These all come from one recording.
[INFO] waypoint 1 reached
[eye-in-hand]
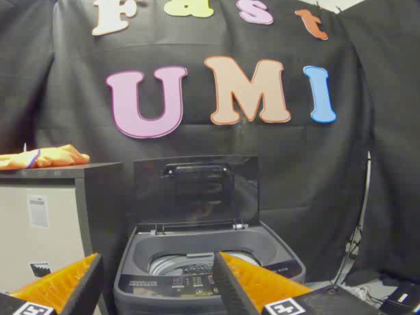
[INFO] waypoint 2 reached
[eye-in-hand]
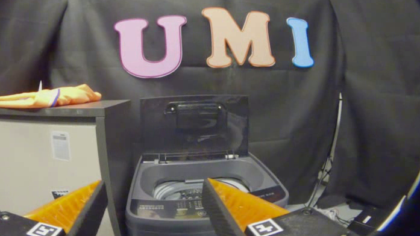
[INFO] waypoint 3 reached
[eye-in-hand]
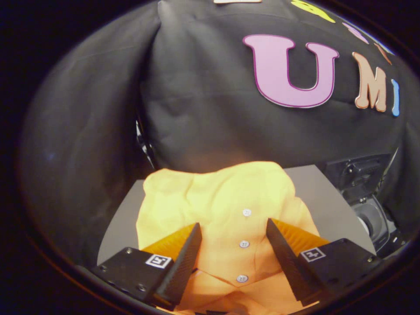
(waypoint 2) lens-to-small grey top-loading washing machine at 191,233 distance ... 325 millimeters.
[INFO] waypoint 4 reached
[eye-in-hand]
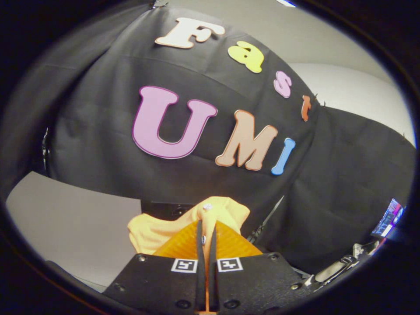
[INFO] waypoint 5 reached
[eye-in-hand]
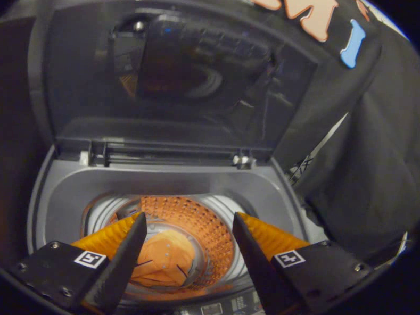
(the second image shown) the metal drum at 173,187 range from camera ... 528 millimeters.
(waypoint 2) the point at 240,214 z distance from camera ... 98 millimeters.
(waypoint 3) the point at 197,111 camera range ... 380 millimeters.
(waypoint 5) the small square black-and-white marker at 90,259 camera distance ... 59 millimeters.
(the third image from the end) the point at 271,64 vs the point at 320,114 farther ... The point at 320,114.
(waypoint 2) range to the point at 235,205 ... 108 millimeters.
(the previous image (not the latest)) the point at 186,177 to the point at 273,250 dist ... 1264 millimeters.
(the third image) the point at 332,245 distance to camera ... 47 millimeters.
